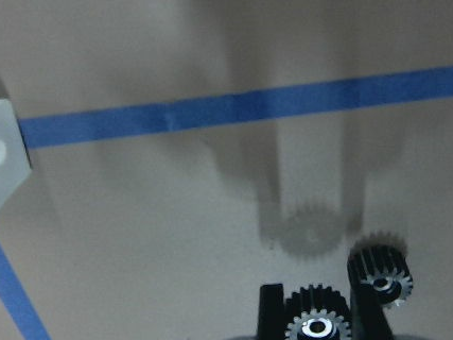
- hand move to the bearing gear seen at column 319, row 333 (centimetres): 0.1 right, 0.9 down, 0.5 forward
